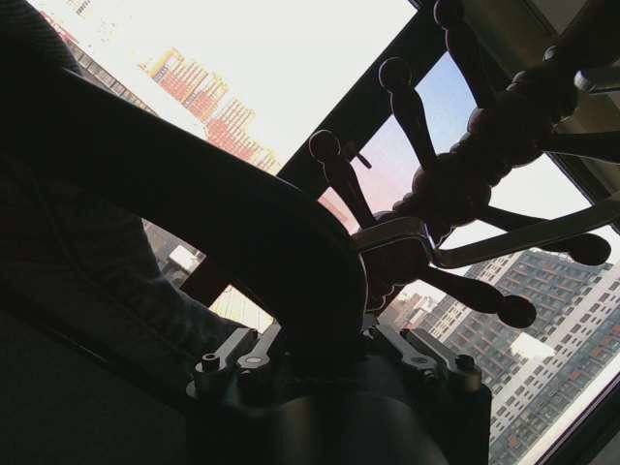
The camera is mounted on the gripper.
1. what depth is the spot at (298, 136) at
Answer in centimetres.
112.3 centimetres
